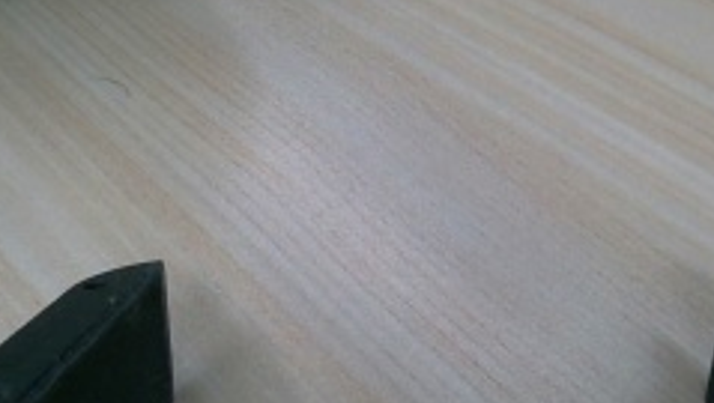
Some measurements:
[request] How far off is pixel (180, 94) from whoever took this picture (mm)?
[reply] I'd estimate 134 mm.
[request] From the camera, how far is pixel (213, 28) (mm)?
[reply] It's roughly 144 mm from the lens.
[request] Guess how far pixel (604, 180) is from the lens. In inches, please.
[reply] The depth is 5 in.
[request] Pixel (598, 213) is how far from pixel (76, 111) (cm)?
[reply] Somewhere around 10 cm.
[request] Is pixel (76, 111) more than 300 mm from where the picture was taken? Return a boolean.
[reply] False
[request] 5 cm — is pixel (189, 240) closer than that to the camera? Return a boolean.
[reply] False
